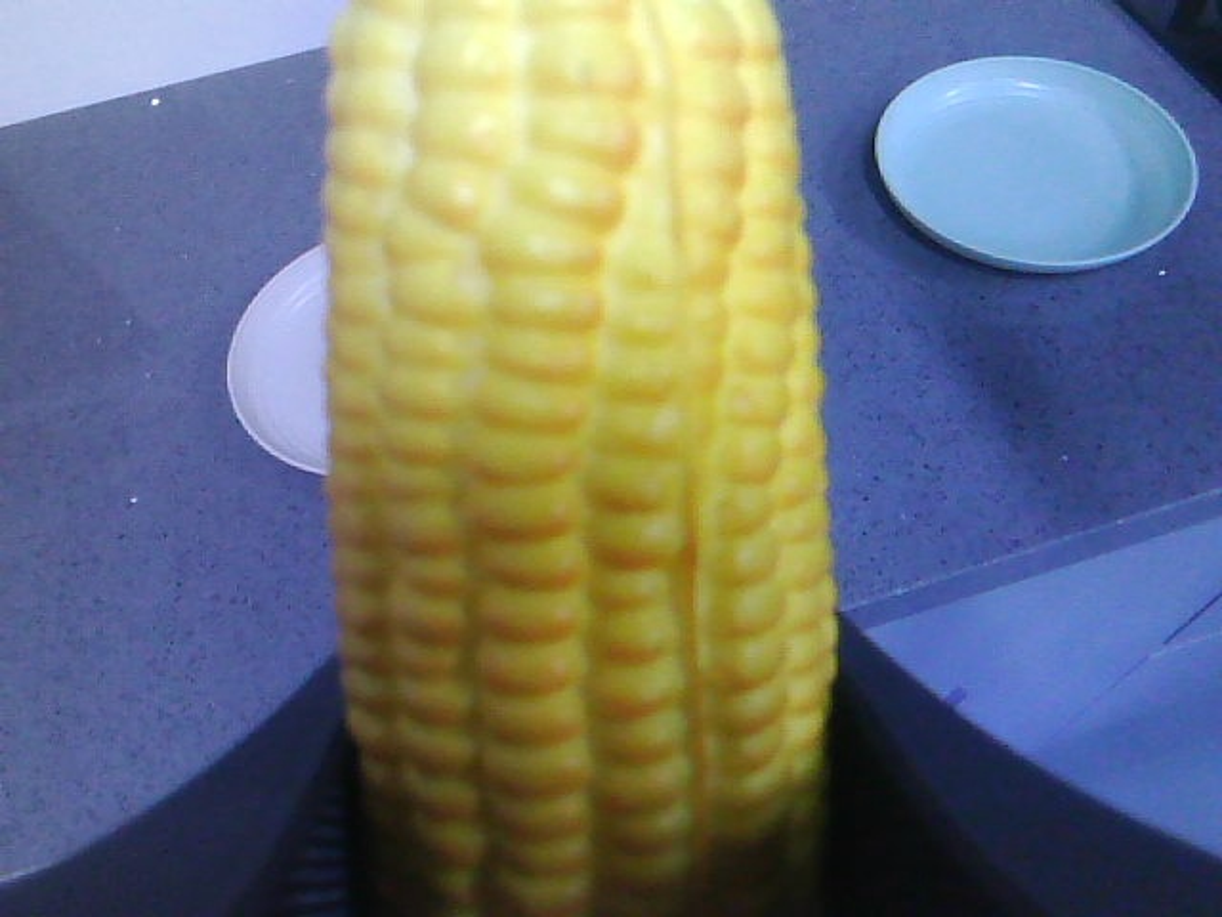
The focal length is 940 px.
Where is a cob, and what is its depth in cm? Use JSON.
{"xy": [579, 478], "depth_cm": 7.6}
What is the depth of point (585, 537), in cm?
7.8
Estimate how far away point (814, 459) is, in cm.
8.9
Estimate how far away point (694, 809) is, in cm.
8.6
